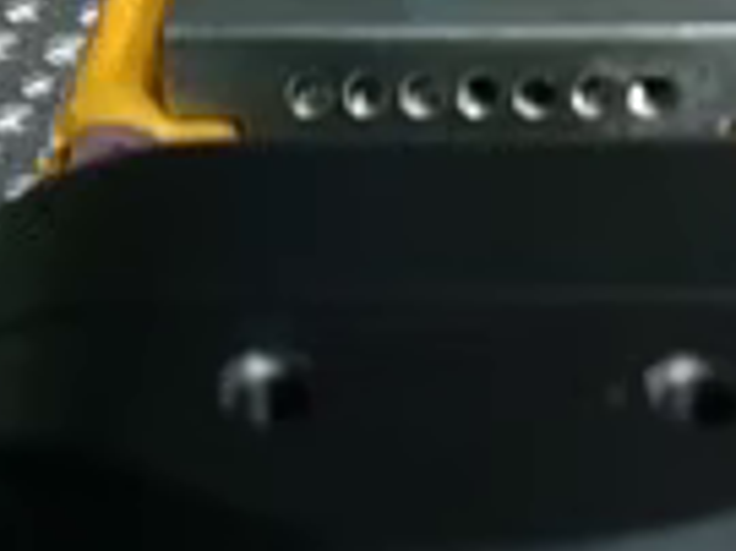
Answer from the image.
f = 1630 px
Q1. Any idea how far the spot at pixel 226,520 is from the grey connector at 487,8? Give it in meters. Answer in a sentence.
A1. The direct distance between the spot at pixel 226,520 and the grey connector at 487,8 works out to 0.059 m.

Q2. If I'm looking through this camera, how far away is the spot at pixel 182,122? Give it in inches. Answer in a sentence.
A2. From the lens, the spot at pixel 182,122 is about 4.9 in away.

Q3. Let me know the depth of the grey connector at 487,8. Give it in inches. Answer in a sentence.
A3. In this image, the depth of the grey connector at 487,8 is roughly 4.8 in.

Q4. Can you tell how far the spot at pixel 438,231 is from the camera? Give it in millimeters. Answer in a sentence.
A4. The distance between the lens and the spot at pixel 438,231 is 88 mm.

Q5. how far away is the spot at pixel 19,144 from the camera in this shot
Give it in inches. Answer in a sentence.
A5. The spot at pixel 19,144 lies at roughly 16.8 in from the camera.

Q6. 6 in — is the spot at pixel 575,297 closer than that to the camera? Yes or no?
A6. Yes

